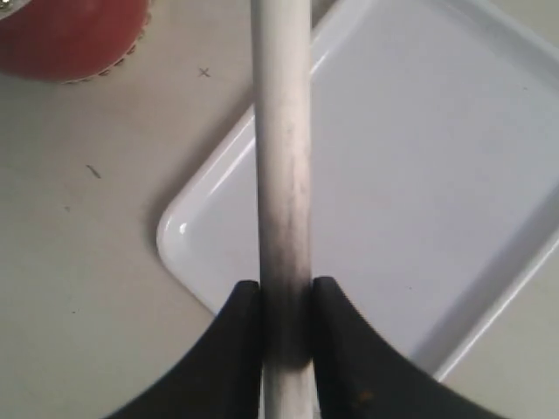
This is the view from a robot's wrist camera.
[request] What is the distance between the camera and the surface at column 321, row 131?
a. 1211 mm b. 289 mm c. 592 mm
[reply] b
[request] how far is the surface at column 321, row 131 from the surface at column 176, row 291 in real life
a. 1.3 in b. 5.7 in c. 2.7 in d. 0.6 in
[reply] b
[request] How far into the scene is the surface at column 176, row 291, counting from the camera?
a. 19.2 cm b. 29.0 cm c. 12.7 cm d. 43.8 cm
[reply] b
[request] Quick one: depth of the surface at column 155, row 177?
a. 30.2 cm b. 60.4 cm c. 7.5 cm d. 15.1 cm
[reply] a
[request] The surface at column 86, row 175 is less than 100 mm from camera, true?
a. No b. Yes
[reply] a
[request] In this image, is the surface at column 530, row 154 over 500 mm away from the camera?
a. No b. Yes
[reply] a
